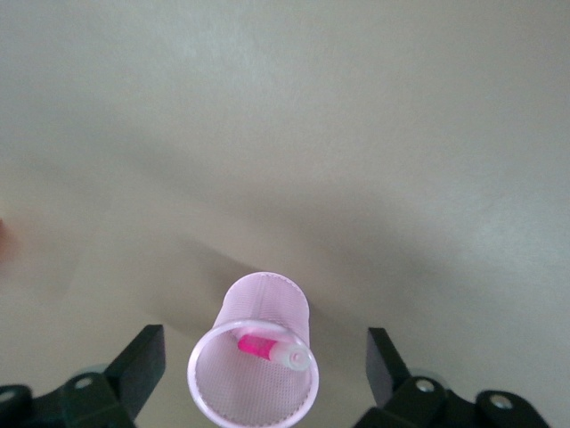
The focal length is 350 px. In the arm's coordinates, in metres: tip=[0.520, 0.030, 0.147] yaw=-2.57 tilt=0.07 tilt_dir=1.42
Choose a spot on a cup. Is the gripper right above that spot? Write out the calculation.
Cup: pixel (267, 299)
Spot straight below the gripper: (284, 263)
Error right in the picture ≈ -0.010 m
Error up in the picture ≈ -0.014 m
Picture right, in the arm's axes = (cos(yaw), sin(yaw)) = (cos(-2.57), sin(-2.57)) = (-0.841, -0.541)
Picture up, in the arm's axes = (-sin(yaw), cos(yaw)) = (0.541, -0.841)
Move = error right × picture right + error up × picture up = -0.010 × (-0.841, -0.541) + (-0.014) × (0.541, -0.841) = (0.001, 0.017) m
Goal = tip + move = (0.520, 0.030) + (0.001, 0.017) = (0.521, 0.047) m
Length of the move = √(0.001² + 0.017²) = 0.017 m
Lined up (within 0.02 m)? 0.017 < 0.02, so yes
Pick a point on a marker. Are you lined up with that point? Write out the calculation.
Marker: pixel (260, 344)
Spot straight below the gripper: (284, 263)
Error right in the picture ≈ -0.020 m
Error up in the picture ≈ -0.064 m
Picture right, in the arm's axes = (cos(yaw), sin(yaw)) = (cos(-2.57), sin(-2.57)) = (-0.841, -0.541)
Picture up, in the arm's axes = (-sin(yaw), cos(yaw)) = (0.541, -0.841)
Move = error right × picture right + error up × picture up = -0.020 × (-0.841, -0.541) + (-0.064) × (0.541, -0.841) = (-0.018, 0.065) m
Goal = tip + move = (0.520, 0.030) + (-0.018, 0.065) = (0.502, 0.095) m
Length of the move = √((-0.018)² + 0.065²) = 0.067 m
Lined up (within 0.02 m)? 0.067 ≥ 0.02, so no
